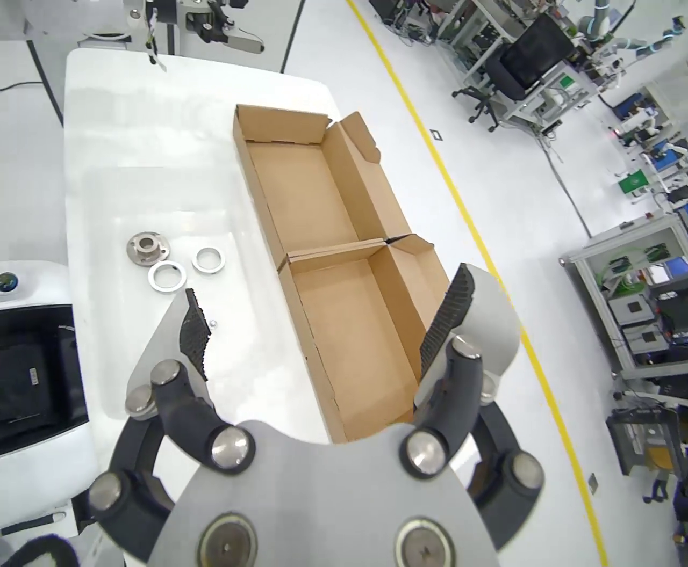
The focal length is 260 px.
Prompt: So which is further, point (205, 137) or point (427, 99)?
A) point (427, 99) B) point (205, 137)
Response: A

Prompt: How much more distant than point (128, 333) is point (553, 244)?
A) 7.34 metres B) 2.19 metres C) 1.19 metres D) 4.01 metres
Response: B

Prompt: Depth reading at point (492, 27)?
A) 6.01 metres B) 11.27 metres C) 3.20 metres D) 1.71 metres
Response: C

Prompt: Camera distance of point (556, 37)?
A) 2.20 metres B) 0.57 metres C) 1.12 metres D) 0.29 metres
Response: A

